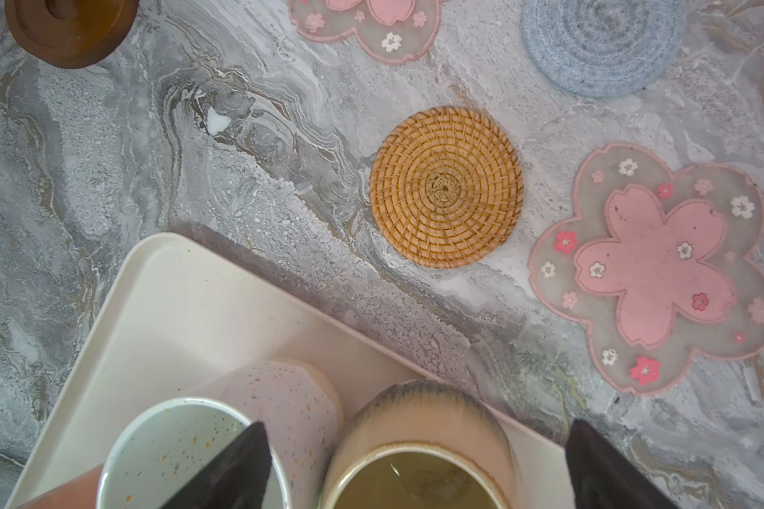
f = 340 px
To aim at the beige-yellow cup at <420, 491>, where should the TCP go, across and up or down? Round it. Spell it out.
Answer: Right one centimetre; down fourteen centimetres.
Approach-axis distance from fingertips to the rattan coaster at <447, 172>, please. Round it. Spell it out.
Answer: Seventeen centimetres.
remaining gripper advance to the brown coaster at <68, 28>? Round it. Spell it out.
Answer: Twenty-six centimetres.
What distance along the pointing axis separates the jaws from the pink flower coaster at <643, 269>? Round it. Spell it out.
Answer: Thirteen centimetres.
gripper has to go left to reach the pink flower coaster at <643, 269>? Return a boolean.
Answer: False
Along the viewing direction, how far away is the beige-yellow cup at <420, 491>? Round it. Spell it out.
Answer: Twenty-two centimetres.
what's the in-plane offset to the brown coaster at <68, 28> from the tool tip's line
Round it. Spell it out.
Answer: Left twenty-eight centimetres; up eleven centimetres.
